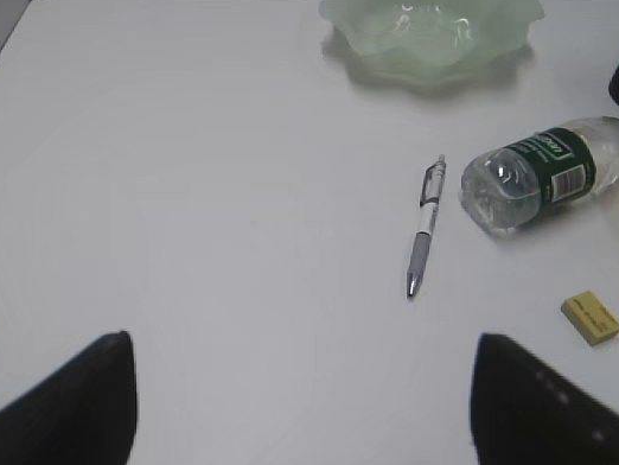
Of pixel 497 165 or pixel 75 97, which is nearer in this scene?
pixel 497 165

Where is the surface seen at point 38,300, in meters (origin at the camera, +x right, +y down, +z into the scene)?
(-0.190, 0.048, 0.406)

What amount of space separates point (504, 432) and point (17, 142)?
51.0 cm

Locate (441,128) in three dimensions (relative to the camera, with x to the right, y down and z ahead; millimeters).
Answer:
(120, -95, 534)

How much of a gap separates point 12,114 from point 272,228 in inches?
10.94

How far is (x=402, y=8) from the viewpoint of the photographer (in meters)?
0.651

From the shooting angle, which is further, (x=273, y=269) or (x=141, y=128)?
(x=141, y=128)

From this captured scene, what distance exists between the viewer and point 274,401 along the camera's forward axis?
36.5cm

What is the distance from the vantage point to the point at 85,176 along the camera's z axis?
484 millimetres

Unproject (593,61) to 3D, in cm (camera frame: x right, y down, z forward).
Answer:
(28.9, -17.5, 60.7)

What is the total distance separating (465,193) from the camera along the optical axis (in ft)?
1.525

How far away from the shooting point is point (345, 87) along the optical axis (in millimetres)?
570

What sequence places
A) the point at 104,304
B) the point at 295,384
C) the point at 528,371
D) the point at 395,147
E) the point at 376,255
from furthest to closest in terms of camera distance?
the point at 395,147 > the point at 376,255 > the point at 104,304 > the point at 295,384 > the point at 528,371

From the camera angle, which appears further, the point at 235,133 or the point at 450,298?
the point at 235,133

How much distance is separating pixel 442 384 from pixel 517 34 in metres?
0.370

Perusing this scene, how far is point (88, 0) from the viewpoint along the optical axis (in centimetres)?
66.2

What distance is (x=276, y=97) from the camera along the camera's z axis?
0.558 m

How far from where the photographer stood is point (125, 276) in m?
0.421

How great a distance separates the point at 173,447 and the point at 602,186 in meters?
0.365

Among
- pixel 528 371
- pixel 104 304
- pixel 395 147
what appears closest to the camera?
pixel 528 371

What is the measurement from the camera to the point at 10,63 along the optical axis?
58.2cm

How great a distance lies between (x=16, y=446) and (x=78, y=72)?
22.21 inches

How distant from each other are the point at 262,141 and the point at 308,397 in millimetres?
241
